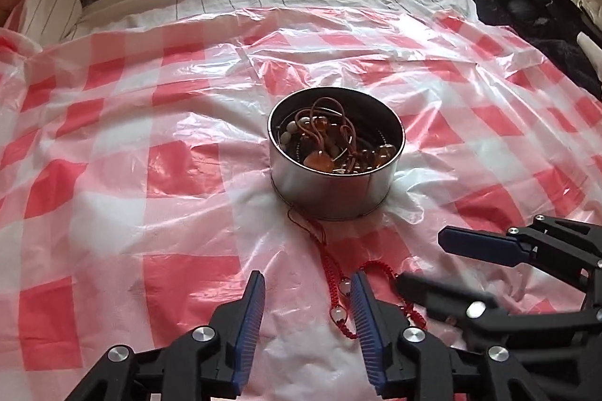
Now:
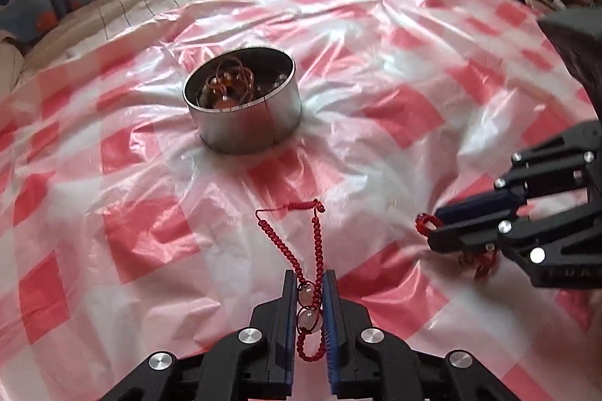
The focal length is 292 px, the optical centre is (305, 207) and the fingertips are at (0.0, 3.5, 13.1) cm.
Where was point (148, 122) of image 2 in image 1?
[212, 141]
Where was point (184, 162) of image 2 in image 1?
[251, 211]
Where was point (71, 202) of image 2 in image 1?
[102, 226]
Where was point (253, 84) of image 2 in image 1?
[353, 142]
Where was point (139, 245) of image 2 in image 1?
[187, 318]
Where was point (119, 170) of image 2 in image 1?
[168, 197]
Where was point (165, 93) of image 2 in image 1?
[237, 109]
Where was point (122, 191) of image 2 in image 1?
[172, 237]
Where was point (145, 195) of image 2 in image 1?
[200, 249]
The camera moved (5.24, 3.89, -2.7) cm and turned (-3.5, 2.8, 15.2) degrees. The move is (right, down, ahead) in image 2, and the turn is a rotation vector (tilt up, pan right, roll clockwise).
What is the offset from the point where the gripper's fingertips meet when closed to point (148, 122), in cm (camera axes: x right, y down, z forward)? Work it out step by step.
Same point in image 1: (212, 141)
Lens distortion: too large to triangulate
Estimated depth ≈ 24.1 cm
Right of the camera ≈ -15.0 cm
Down from the camera ≈ -8.1 cm
From the fingertips = (right, down, depth) - fingertips = (-15.0, -8.1, 24.1) - (0.0, 3.5, 13.1) = (-15.0, -11.6, 11.0) cm
Between the fingers? no
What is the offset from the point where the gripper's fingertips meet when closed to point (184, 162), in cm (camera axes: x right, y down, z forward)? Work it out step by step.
Same point in image 1: (251, 211)
Lens distortion: too large to triangulate
Estimated depth ≈ 21.6 cm
Right of the camera ≈ -9.6 cm
Down from the camera ≈ -3.6 cm
From the fingertips = (right, down, depth) - fingertips = (-9.6, -3.6, 21.6) - (0.0, 3.5, 13.1) = (-9.6, -7.1, 8.5) cm
Between the fingers? no
